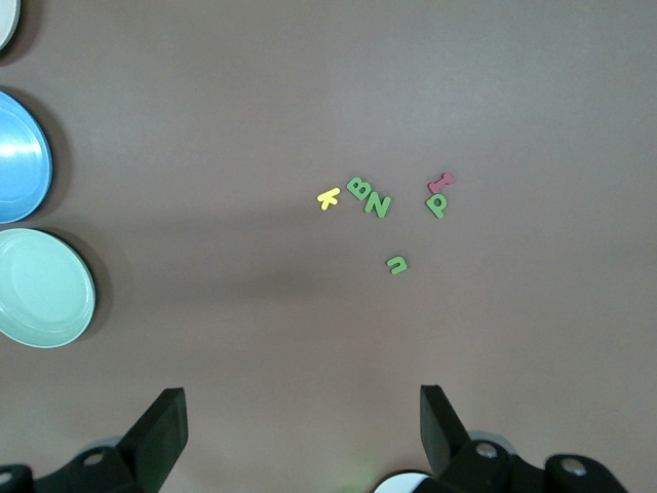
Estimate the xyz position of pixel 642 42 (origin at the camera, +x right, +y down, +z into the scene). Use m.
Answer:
(0.388, -0.256, 0.491)

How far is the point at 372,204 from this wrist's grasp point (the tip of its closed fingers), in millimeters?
425

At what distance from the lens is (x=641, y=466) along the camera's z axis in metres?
0.641

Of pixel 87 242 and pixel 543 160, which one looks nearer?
pixel 543 160

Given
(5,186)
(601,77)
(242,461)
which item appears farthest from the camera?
(242,461)

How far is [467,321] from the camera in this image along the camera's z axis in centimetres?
60.2

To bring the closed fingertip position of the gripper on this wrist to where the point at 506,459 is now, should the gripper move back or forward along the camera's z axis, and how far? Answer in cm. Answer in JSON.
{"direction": "back", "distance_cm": 6.4}

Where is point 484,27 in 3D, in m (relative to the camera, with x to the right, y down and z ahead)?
(0.195, -0.281, 0.501)

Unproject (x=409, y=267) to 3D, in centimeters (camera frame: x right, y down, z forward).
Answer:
(11.6, 2.9, 58.7)

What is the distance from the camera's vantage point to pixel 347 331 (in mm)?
620

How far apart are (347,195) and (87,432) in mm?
633

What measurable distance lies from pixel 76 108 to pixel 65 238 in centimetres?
20.0

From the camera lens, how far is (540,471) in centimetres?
10.2

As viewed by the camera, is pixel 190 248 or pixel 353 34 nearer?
pixel 353 34

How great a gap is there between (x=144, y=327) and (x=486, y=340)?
0.545 metres

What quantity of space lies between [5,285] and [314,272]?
1.648ft

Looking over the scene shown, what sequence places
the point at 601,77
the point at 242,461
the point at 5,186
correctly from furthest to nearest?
the point at 242,461, the point at 5,186, the point at 601,77

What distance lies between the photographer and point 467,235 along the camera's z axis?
22.40 inches

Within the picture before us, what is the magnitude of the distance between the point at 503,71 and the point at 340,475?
68.3cm

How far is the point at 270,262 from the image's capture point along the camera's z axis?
0.601 m

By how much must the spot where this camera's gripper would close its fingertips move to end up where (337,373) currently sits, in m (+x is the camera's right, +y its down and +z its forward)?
(0.021, 0.142, 0.476)

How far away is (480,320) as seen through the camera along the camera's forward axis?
0.600m

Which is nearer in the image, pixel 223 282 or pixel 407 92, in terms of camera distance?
pixel 407 92

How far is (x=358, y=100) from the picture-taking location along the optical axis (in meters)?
0.535

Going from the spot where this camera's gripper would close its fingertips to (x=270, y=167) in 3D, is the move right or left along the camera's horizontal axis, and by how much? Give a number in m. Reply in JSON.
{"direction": "left", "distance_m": 0.075}

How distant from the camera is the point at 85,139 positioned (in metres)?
0.576

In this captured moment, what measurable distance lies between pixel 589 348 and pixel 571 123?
0.335 meters
